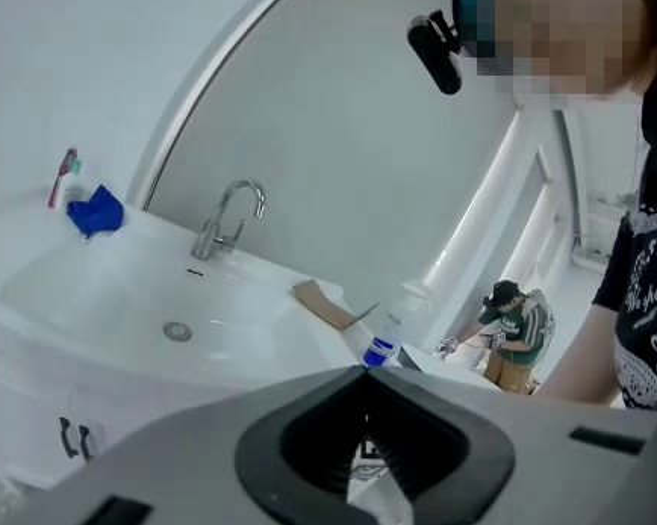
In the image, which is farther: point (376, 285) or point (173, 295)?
point (376, 285)

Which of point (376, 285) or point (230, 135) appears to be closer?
point (230, 135)

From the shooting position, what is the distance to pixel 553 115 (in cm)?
116.7

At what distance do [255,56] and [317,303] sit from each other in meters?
0.905

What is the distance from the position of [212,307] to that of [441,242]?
4.459ft

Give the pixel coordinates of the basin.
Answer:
(141, 306)

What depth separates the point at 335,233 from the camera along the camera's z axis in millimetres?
1063

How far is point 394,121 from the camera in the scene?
0.942 metres

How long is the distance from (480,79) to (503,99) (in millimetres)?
330

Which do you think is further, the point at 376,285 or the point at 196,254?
the point at 376,285

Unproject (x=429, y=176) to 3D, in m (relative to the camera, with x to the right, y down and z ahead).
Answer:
(0.552, -0.488, 1.146)

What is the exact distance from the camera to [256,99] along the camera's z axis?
718 millimetres

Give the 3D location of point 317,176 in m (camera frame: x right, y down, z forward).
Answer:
(-0.053, -0.358, 0.921)

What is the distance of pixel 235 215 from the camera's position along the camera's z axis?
859mm

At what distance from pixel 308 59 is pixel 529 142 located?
5.292 feet

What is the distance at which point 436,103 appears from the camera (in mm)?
976

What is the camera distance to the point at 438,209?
1266 millimetres

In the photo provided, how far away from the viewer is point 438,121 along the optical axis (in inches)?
40.39
